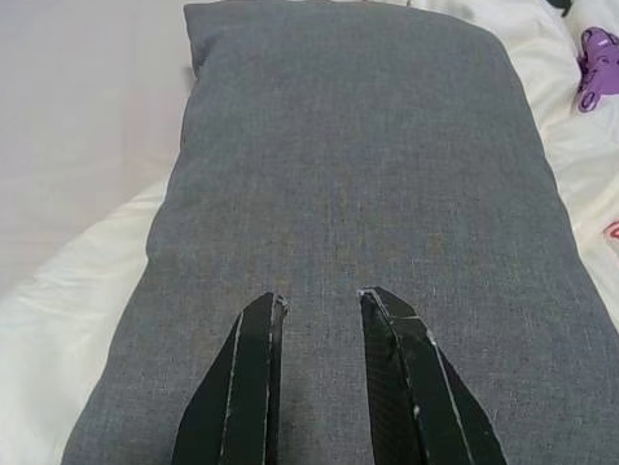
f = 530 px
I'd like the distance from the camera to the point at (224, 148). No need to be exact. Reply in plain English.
The depth is 307 mm.
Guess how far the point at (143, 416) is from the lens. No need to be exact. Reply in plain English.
Maybe 219 mm.
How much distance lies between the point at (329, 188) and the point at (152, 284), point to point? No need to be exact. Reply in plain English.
My estimate is 101 mm.
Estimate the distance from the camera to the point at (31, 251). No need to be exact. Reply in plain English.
Roughly 419 mm from the viewpoint.
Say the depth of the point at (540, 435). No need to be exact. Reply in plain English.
The point at (540, 435) sits about 217 mm away.
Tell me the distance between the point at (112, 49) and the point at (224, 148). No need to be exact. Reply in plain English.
About 383 mm.
